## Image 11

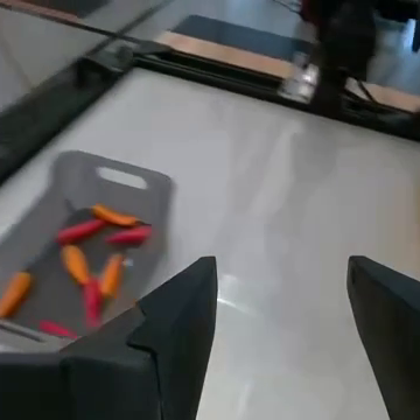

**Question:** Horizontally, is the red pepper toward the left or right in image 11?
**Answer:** Left.

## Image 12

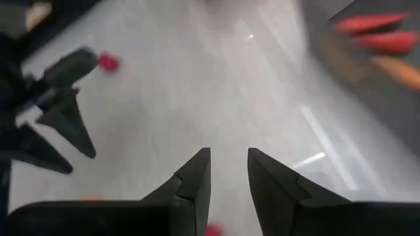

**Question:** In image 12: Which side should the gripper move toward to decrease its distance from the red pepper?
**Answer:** Right.

